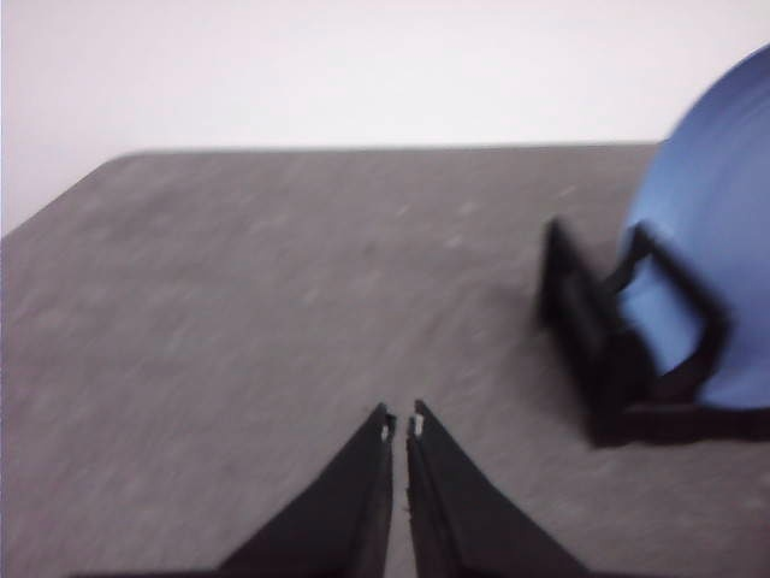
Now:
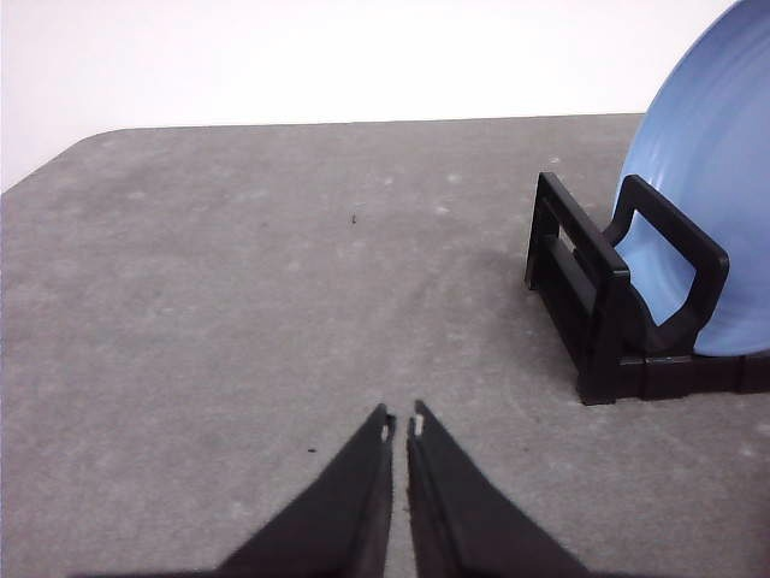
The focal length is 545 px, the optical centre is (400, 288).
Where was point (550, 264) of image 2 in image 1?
[561, 303]
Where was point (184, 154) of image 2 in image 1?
[207, 178]
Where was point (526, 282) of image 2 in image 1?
[538, 319]
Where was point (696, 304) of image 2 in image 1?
[703, 354]
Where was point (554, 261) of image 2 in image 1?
[564, 301]
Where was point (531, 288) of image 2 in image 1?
[543, 325]
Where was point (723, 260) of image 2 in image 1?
[731, 314]
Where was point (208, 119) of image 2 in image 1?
[230, 143]
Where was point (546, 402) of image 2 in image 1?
[555, 444]
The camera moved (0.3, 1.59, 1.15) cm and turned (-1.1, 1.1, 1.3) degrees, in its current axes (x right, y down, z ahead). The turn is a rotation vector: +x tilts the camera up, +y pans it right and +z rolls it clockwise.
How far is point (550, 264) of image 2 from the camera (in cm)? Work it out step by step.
Same point in image 1: (561, 303)
Lens distortion: small
Without the rotation = (561, 303) rotated by (1.1, -1.1, -1.3) degrees = (550, 289)
Parallax in y = 289 − 264 = 25 px
Pixels from centre = 289 − 288 = 1 px
Depth = (focal length × move down − pixels from centre × move ahead) / parallax = (545 × 1.59 − 1 × 1.15) / 25 = (866.55 − 1.15) / 25 = 865.4 / 25 = 34.6 cm
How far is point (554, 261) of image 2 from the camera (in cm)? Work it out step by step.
Same point in image 1: (564, 301)
Lens distortion: small
Without the rotation = (564, 301) rotated by (1.1, -1.1, -1.3) degrees = (553, 287)
Parallax in y = 287 − 261 = 26 px
Pixels from centre = 287 − 288 = -1 px
Depth = (focal length × move down − pixels from centre × move ahead) / parallax = (545 × 1.59 − (-1) × 1.15) / 26 = (866.55 − (-1.15)) / 26 = 867.7 / 26 = 33.4 cm
